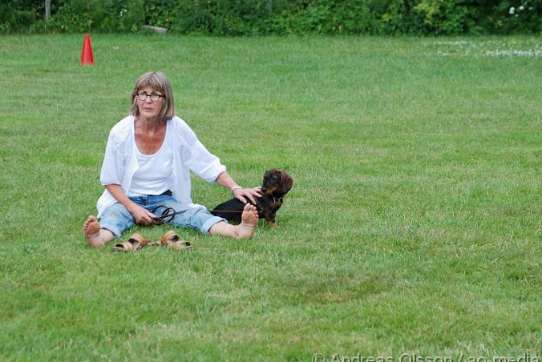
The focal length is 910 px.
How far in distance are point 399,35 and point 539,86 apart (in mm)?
7167

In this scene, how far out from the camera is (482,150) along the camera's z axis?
28.5 feet

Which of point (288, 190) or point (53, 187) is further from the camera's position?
point (53, 187)

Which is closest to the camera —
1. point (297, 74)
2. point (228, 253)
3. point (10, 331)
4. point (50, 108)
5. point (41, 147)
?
point (10, 331)

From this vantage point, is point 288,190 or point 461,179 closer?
point 288,190

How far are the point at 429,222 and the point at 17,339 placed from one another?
9.95 ft

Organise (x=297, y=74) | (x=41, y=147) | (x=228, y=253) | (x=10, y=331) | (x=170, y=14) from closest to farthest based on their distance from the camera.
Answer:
(x=10, y=331), (x=228, y=253), (x=41, y=147), (x=297, y=74), (x=170, y=14)

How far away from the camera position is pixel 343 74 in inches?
557

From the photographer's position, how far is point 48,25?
65.2ft

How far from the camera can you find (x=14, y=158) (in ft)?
26.6

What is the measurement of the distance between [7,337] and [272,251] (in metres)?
1.82

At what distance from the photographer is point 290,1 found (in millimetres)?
20490

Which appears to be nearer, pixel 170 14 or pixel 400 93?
pixel 400 93

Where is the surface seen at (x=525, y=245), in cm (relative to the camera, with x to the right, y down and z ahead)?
(153, 39, 550)

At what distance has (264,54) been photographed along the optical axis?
1659cm

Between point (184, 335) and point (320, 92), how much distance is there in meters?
8.69

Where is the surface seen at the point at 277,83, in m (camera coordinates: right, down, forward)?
(0.09, -1.42, 13.32)

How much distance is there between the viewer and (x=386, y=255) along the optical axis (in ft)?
17.4

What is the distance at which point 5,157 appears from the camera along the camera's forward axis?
8171 millimetres

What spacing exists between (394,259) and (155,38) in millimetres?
14444

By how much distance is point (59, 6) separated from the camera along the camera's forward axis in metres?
20.3

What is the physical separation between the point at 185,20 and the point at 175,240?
48.9ft

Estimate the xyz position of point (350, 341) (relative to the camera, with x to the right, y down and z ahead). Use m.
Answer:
(0.35, 0.71, 4.03)
